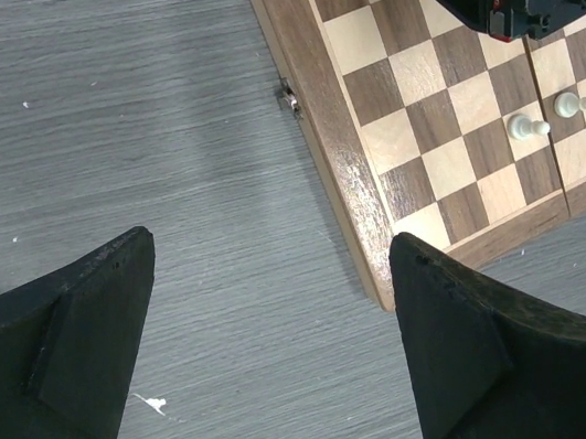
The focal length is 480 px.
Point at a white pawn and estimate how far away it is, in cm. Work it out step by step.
Position in the image: (523, 128)
Edge pixels: (508, 126), (550, 126)
Apparent size = 550 - 508 = 42 px
Actual size ≈ 2.4 cm
Depth = focal length · actual size / apparent size = 480 · 2.4 / 42 = 27.4 cm
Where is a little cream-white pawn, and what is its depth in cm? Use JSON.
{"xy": [568, 104], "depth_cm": 29.8}
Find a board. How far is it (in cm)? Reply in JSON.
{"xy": [409, 87], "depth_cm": 27.7}
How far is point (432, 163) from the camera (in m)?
0.287
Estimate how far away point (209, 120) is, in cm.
27.6
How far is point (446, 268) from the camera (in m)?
0.107
